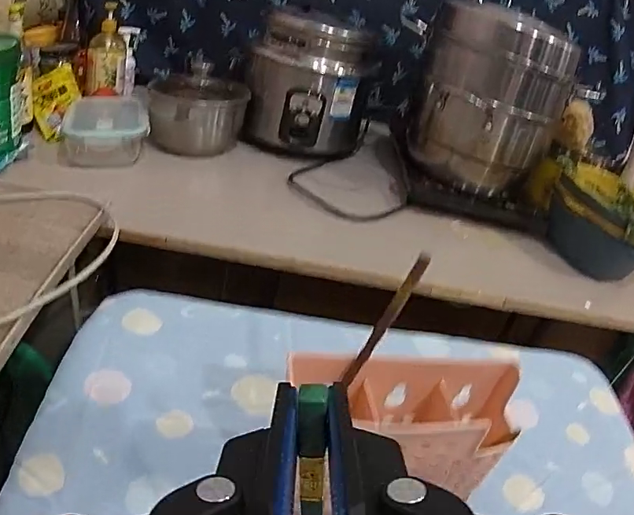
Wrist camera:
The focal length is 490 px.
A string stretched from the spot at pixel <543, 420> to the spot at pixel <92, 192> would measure 0.688 metres.
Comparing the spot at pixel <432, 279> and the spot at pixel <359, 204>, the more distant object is the spot at pixel <359, 204>.
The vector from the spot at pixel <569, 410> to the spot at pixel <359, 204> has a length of 0.459 metres.
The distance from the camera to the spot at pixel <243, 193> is 0.750 metres.
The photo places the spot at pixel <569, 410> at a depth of 0.528 metres.
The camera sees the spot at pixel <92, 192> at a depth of 0.663 metres.
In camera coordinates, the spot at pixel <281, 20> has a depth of 0.777 metres.
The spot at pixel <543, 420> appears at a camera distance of 0.508 metres.
